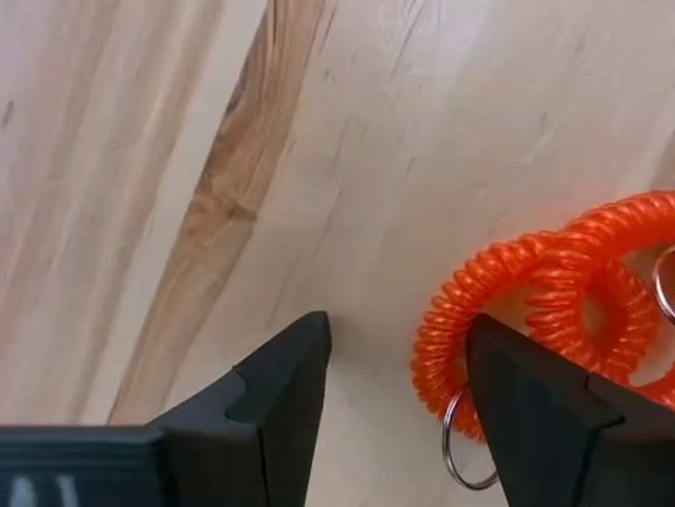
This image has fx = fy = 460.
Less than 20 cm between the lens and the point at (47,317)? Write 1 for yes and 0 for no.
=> 1
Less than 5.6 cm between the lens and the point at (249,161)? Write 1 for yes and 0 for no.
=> 0
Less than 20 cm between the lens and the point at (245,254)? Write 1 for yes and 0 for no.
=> 1
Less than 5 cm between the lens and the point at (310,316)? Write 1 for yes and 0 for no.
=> 0
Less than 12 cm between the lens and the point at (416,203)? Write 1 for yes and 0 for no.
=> 1
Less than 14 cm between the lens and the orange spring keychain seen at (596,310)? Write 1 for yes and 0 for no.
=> 1
